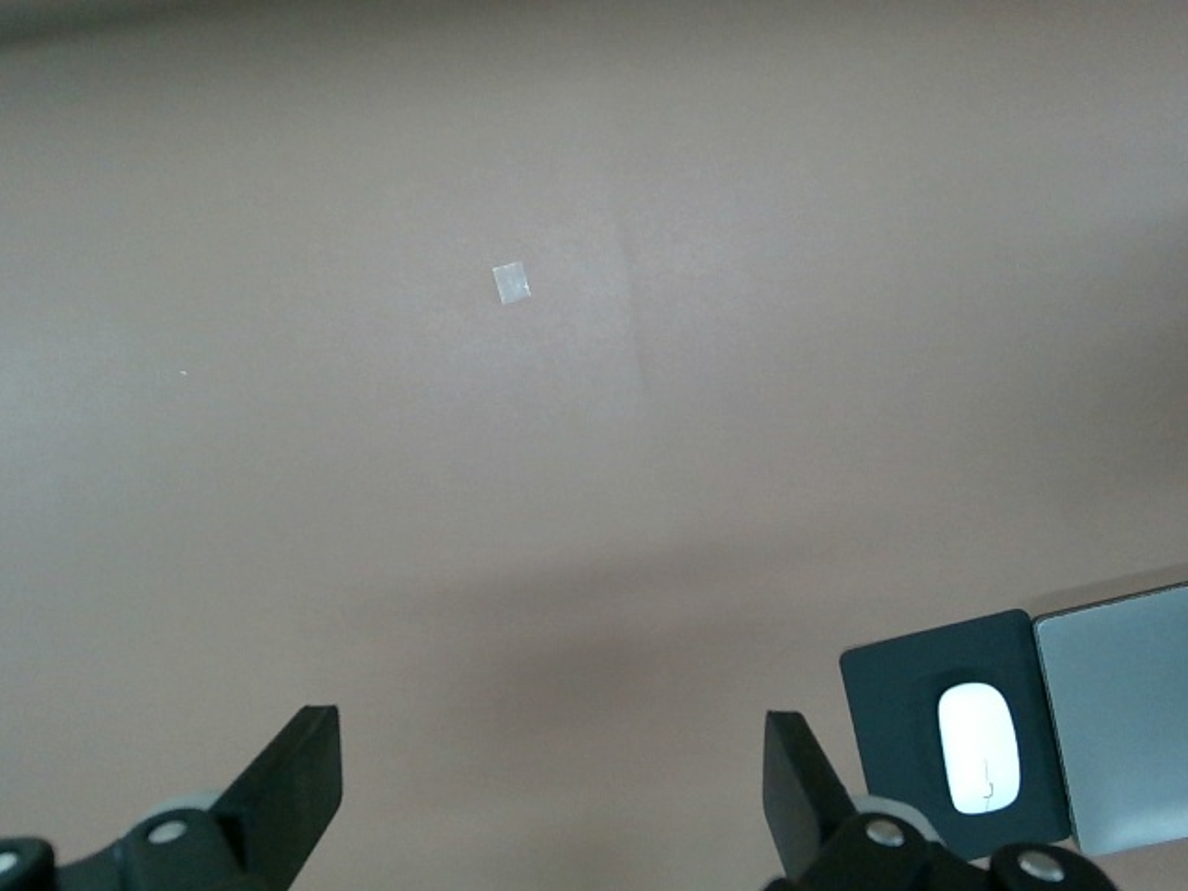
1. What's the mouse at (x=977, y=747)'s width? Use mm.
60 millimetres, roughly.
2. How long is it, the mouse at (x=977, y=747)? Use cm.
It's about 11.2 centimetres long.
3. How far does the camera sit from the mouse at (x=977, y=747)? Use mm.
598 millimetres or so.
